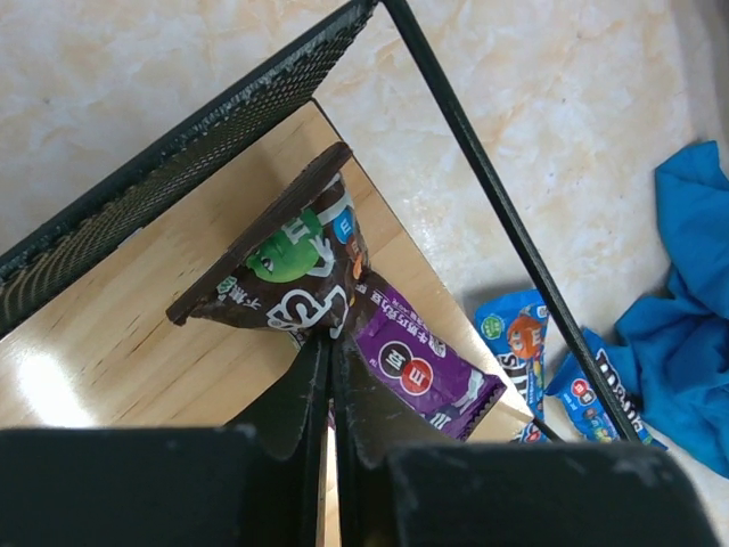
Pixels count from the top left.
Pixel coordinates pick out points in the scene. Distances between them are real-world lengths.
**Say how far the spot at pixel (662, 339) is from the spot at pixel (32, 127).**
About 47.8cm, straight-line.

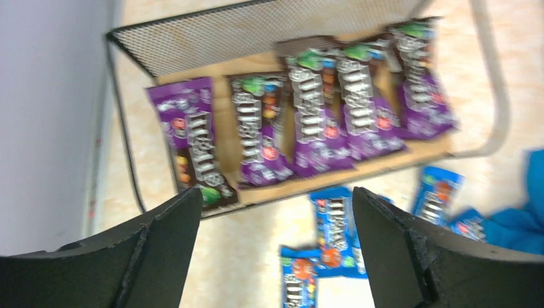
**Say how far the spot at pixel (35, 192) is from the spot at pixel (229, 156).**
About 31.1cm, straight-line.

